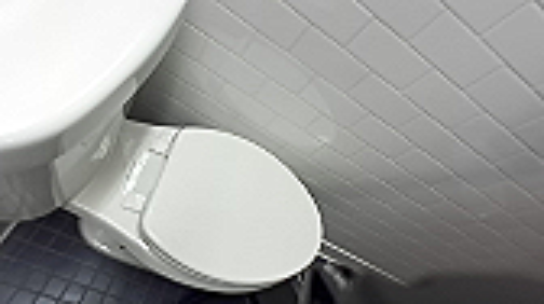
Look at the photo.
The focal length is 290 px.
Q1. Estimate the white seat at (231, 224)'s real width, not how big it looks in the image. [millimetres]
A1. Approximately 397 millimetres.

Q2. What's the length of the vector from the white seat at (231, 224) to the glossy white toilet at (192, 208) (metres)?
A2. Approximately 0.092 metres.

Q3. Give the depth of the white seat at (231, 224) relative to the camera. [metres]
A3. Approximately 0.635 metres.

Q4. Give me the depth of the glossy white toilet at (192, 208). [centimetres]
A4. Approximately 60.4 centimetres.

